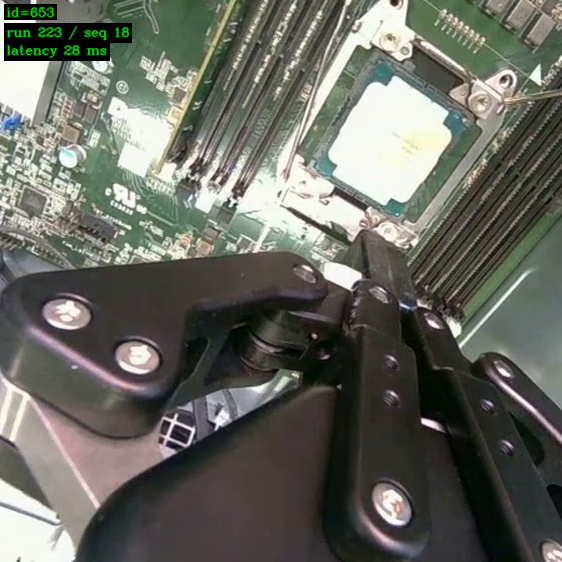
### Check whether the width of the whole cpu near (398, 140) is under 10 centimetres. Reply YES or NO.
YES

